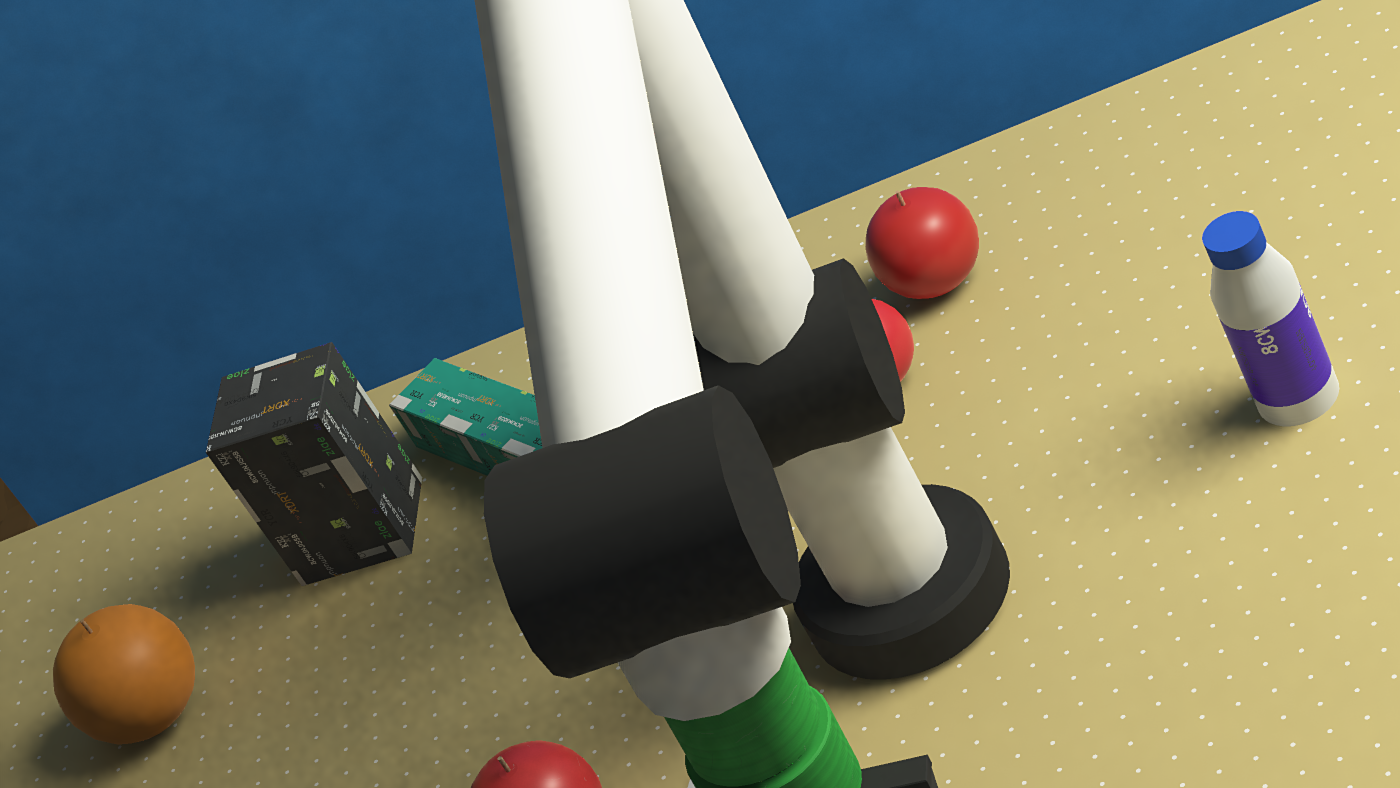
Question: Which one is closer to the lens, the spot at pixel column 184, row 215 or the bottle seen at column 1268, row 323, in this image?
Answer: The bottle seen at column 1268, row 323.

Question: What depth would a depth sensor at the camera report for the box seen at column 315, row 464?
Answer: Approximately 1.85 m.

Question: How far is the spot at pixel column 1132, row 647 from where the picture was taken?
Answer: Approximately 1.61 m.

